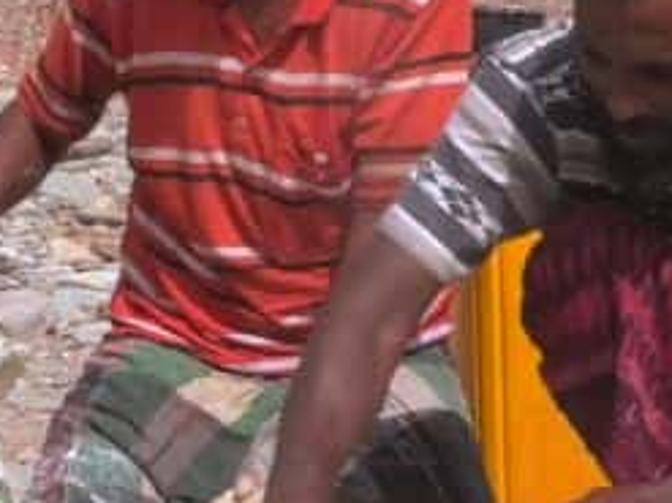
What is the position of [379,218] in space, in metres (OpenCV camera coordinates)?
(0.05, -0.04, 3.47)

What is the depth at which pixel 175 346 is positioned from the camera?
3.82 metres

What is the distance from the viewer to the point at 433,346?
380 centimetres

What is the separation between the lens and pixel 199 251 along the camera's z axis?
377 cm

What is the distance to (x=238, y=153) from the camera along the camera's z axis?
12.1ft

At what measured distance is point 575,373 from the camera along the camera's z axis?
11.5 ft

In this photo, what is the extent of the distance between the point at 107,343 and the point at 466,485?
545 mm

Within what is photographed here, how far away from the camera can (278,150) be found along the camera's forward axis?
3.68m

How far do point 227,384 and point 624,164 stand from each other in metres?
0.67

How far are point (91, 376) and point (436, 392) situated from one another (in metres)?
0.46

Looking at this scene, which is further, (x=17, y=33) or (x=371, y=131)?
(x=17, y=33)

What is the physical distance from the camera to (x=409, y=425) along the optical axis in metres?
3.66

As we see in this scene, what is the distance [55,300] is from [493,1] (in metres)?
6.93

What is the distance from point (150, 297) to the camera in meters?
3.86

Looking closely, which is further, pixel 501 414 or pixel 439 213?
pixel 501 414

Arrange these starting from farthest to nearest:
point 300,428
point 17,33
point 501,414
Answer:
point 17,33 → point 501,414 → point 300,428

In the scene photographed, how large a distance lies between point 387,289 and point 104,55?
730 millimetres

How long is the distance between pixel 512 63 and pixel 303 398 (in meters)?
0.48

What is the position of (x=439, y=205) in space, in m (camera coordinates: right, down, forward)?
(0.12, -0.05, 3.32)

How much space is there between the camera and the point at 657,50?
10.1 feet

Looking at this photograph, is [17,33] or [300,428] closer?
[300,428]

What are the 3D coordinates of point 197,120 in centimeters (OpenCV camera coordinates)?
(-18, -17, 372)

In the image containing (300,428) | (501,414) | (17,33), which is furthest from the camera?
(17,33)
